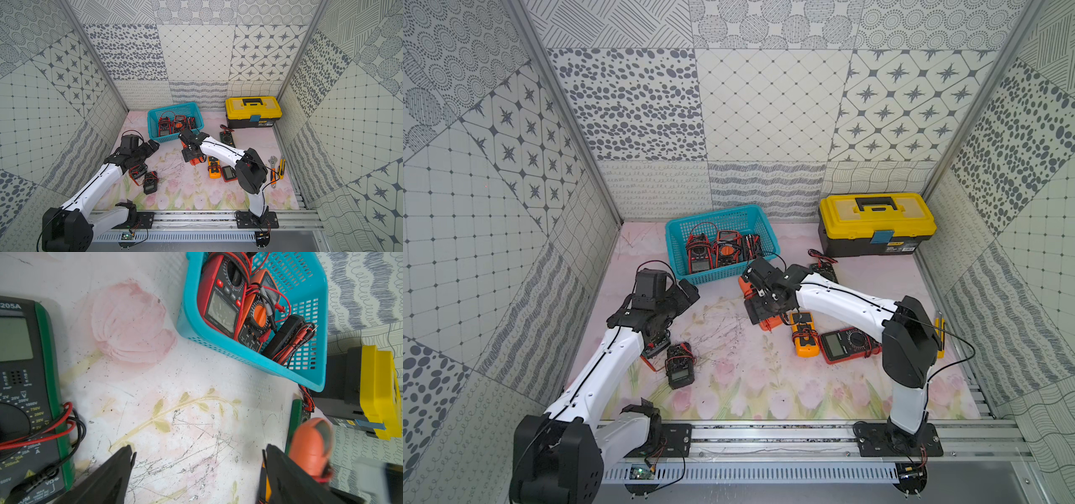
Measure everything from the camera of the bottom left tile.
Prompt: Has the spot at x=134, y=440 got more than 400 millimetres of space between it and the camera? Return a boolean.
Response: False

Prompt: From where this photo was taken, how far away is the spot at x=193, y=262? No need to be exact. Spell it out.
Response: One hundred twenty-eight millimetres.

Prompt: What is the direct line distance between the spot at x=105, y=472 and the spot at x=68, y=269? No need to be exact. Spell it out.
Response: Two hundred seven millimetres.

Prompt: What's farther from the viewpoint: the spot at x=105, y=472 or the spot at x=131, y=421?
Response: The spot at x=131, y=421.

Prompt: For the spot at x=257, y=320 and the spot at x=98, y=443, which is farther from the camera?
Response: The spot at x=257, y=320.

